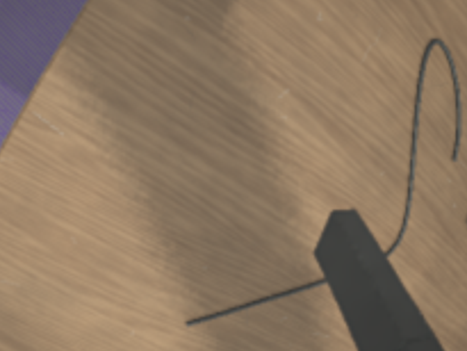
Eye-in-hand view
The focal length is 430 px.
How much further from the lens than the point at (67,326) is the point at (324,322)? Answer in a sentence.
The front-to-back separation from the point at (67,326) back to the point at (324,322) is 4.9 centimeters.
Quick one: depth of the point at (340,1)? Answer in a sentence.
From where the picture was taken, the point at (340,1) is about 22.0 centimeters away.
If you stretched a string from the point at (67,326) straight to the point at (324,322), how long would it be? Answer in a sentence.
The estimated distance from the point at (324,322) to the point at (67,326) is 18.2 centimeters.
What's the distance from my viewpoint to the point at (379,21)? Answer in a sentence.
The image puts the point at (379,21) at a depth of 22.9 centimeters.
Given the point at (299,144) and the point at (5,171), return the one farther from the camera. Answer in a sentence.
Checking the point at (299,144) against the point at (5,171), the farther from the camera turns out to be the point at (299,144).
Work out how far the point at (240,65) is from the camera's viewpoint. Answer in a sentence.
From the viewpoint of this photo, the point at (240,65) is 21.9 centimeters away.
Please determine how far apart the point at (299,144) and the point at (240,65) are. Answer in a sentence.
The estimated distance from the point at (240,65) to the point at (299,144) is 5.7 centimeters.
